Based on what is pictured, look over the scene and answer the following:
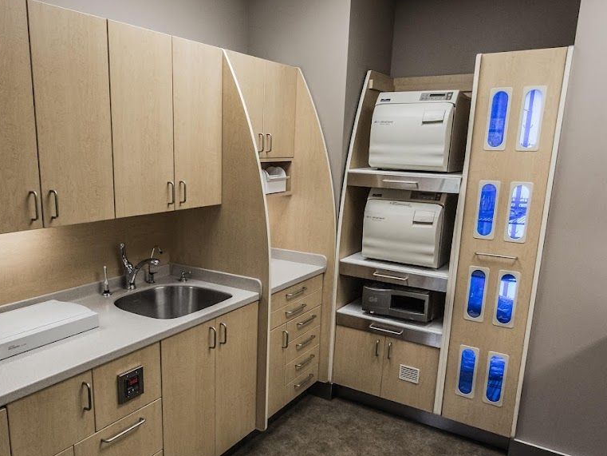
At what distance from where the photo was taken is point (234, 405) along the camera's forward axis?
252cm

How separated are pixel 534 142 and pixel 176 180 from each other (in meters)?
1.77

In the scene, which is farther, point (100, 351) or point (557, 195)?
point (557, 195)

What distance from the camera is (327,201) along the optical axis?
3.22 metres

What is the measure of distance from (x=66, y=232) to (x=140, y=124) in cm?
63

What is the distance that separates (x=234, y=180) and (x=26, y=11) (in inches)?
47.6

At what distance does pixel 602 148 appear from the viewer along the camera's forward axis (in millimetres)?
2540

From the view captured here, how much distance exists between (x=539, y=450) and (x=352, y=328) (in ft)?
3.92

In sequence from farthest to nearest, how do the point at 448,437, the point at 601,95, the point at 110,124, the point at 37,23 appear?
the point at 448,437 > the point at 601,95 > the point at 110,124 > the point at 37,23

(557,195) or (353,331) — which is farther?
(353,331)

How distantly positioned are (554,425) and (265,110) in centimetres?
232

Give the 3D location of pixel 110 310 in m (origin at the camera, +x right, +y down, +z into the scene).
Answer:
(-0.90, 0.38, 2.22)

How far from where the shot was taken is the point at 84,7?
233cm

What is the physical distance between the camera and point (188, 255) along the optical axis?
2833mm

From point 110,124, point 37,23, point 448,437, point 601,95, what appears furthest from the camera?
point 448,437

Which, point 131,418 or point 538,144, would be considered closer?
point 131,418

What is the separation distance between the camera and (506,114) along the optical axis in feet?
8.88

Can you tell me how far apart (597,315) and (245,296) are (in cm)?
172

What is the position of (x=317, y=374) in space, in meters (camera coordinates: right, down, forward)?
(0.08, 1.00, 3.34)

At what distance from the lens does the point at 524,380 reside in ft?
9.11

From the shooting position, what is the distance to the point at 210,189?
2.58 meters

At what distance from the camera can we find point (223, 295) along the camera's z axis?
2.60m

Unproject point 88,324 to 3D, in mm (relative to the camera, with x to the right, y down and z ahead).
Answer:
(-866, 387, 1904)
